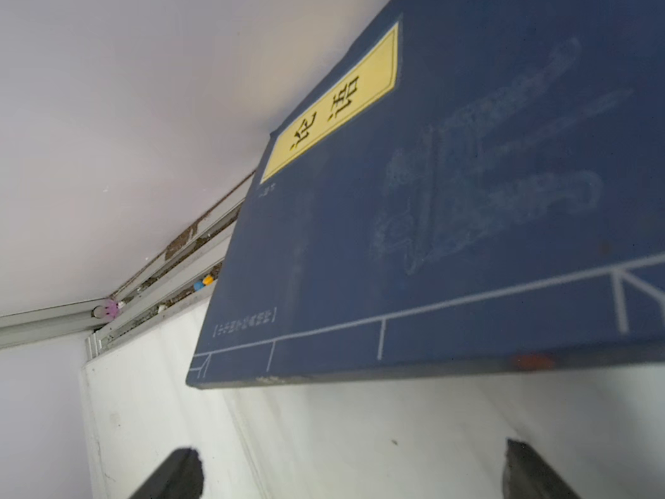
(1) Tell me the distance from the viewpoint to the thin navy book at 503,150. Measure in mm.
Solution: 88
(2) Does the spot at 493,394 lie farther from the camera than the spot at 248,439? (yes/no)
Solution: no
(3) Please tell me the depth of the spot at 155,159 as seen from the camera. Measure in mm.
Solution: 227
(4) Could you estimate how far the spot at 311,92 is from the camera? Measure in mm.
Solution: 200
